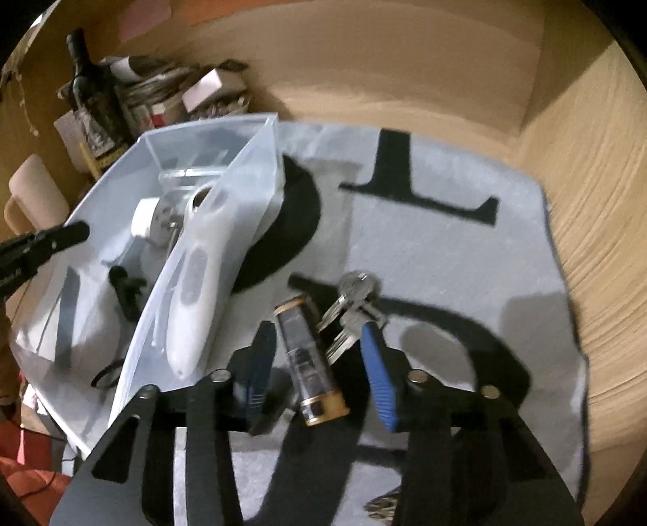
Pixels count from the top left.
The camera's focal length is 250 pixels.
the cylindrical tube near 309,364 z distance from camera:
13.0 cm
the spot at 285,418 camera distance:
12.1 cm
the spot at 444,433 z distance from camera:
4.9 cm
measured depth of the spot at 218,123:
18.5 cm
